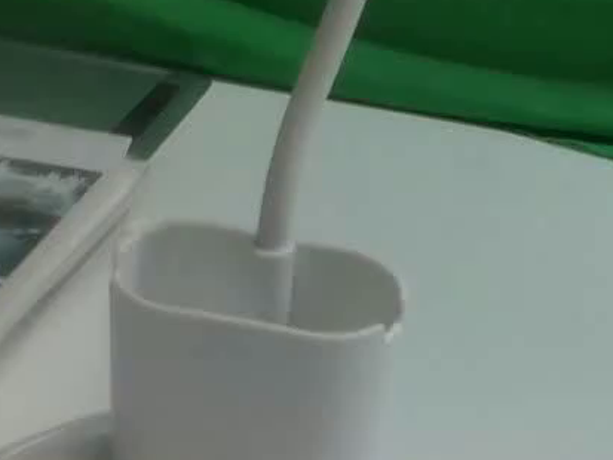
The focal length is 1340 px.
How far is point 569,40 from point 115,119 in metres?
0.189

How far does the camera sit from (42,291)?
42.8 centimetres

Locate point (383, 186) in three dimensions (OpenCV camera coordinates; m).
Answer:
(0.031, -0.017, 0.534)

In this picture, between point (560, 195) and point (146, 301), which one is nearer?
point (146, 301)

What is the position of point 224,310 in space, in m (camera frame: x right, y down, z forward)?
(-0.020, 0.020, 0.325)

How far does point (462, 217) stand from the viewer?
51.6 centimetres

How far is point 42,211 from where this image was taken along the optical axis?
45.2 cm

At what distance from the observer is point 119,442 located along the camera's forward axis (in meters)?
0.326

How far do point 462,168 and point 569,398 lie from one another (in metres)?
0.153

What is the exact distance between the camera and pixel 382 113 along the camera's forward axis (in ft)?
1.921

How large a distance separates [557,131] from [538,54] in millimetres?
34

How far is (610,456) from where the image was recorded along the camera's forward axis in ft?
1.300

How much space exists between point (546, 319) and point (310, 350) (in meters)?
0.175

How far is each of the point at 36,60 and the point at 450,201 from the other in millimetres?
191

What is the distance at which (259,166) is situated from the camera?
542mm

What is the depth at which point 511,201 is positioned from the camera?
530mm

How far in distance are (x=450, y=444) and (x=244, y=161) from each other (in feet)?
0.620

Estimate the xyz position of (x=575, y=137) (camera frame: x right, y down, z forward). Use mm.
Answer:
(115, -40, 575)

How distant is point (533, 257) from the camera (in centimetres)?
49.6
